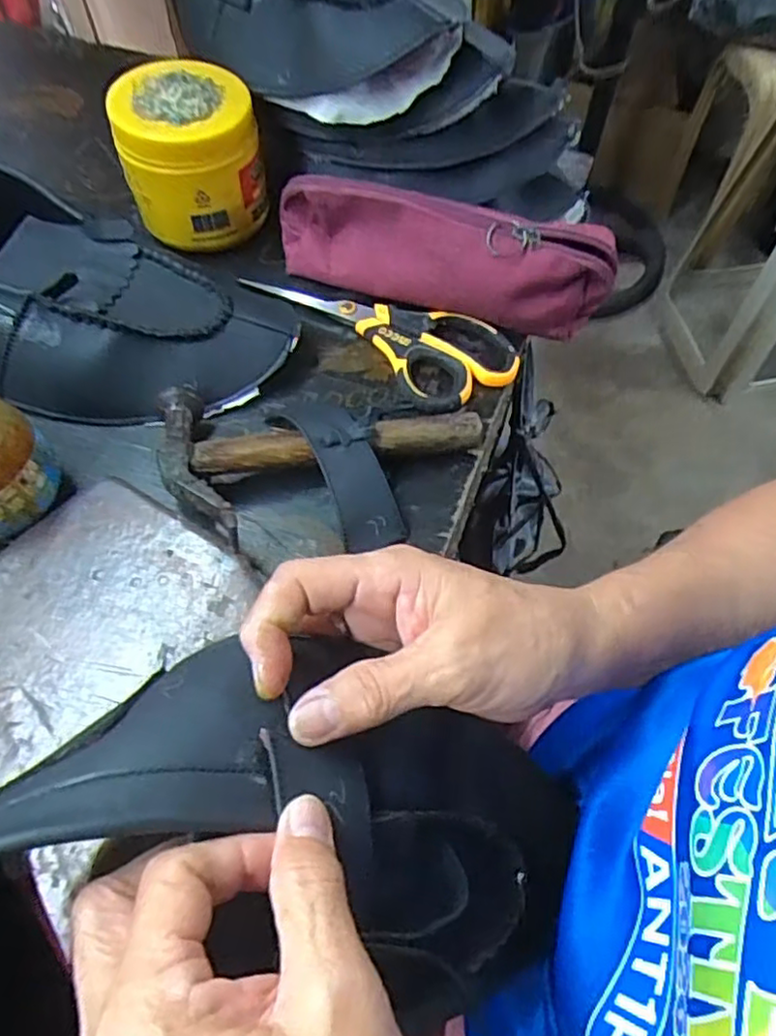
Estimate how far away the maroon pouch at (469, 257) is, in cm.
45.8
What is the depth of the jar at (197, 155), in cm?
48.9
